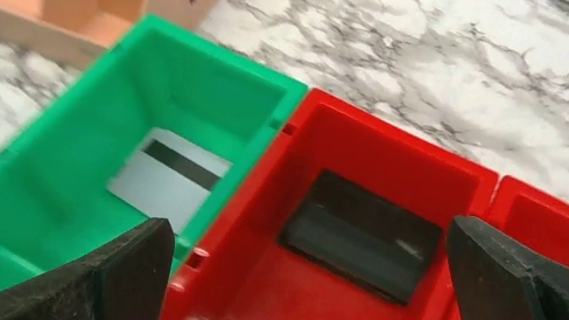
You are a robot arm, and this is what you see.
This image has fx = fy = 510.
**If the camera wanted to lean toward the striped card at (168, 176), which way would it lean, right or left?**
left

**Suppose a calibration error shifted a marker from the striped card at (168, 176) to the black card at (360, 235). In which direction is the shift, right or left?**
right

